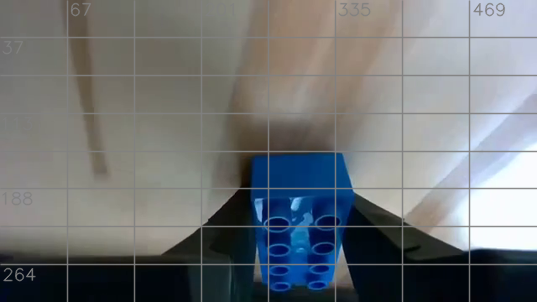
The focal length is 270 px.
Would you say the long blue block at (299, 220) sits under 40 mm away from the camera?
Nope.
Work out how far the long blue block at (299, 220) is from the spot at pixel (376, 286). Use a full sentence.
From the long blue block at (299, 220) to the spot at pixel (376, 286) it is 30 mm.
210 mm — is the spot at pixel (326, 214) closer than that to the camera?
Yep.
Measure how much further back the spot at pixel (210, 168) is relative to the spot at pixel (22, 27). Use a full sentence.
The extra depth of the spot at pixel (210, 168) over the spot at pixel (22, 27) is 35 mm.
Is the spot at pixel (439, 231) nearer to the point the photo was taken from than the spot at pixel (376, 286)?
Nope.
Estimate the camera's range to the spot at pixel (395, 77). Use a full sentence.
The distance between the lens and the spot at pixel (395, 77) is 80 mm.
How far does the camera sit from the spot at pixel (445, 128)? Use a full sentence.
In this image, the depth of the spot at pixel (445, 128) is roughly 93 mm.
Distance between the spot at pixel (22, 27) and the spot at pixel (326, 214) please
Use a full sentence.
A string stretched from the spot at pixel (22, 27) to the spot at pixel (326, 214) would measure 95 mm.
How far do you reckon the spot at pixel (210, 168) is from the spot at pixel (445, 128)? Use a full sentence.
distance from the spot at pixel (210, 168) to the spot at pixel (445, 128) is roughly 84 mm
